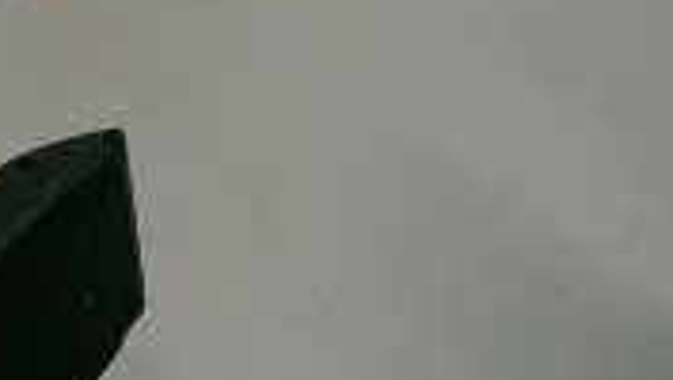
Determine whether the spot at x=24, y=146 or the spot at x=108, y=321 is closer to the camera. -> the spot at x=108, y=321
Judging by depth only, is the spot at x=245, y=161 nearer to the viewer than the spot at x=51, y=226? -> no
How far into the scene is the spot at x=598, y=222, counting from the camera in cm? -> 15.4 cm
How far off is the spot at x=306, y=336 from whoever took this picture in cm? -> 16.1 cm
distance from camera to the spot at x=5, y=324 in cm? -> 7.5 cm
how far is the spot at x=5, y=324 from the spot at x=306, y=336 in real life
Measure in cm. -> 9.0 cm
